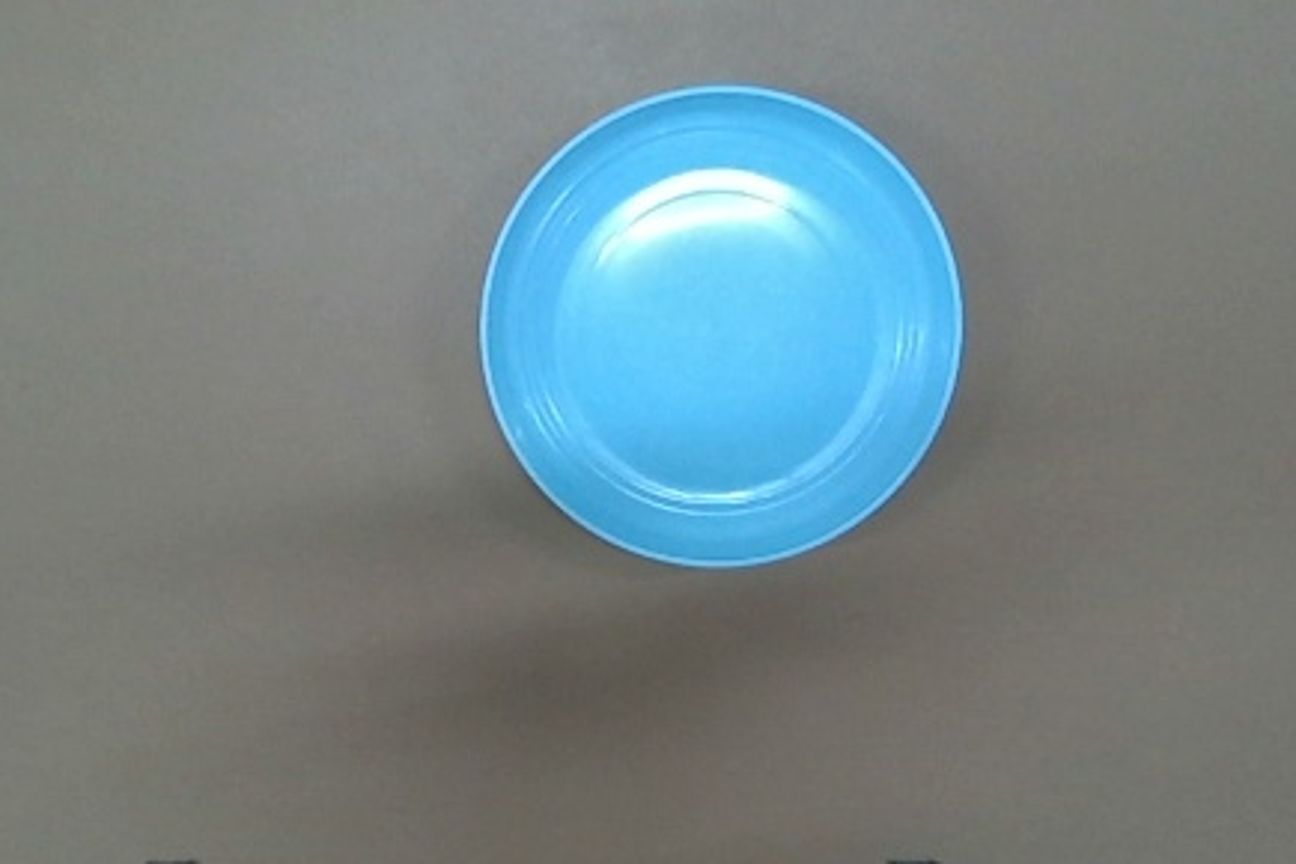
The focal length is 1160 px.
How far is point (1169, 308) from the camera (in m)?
0.499
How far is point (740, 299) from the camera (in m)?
0.489
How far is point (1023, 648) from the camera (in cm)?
52.4
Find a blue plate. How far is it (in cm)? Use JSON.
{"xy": [719, 326], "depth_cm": 49.0}
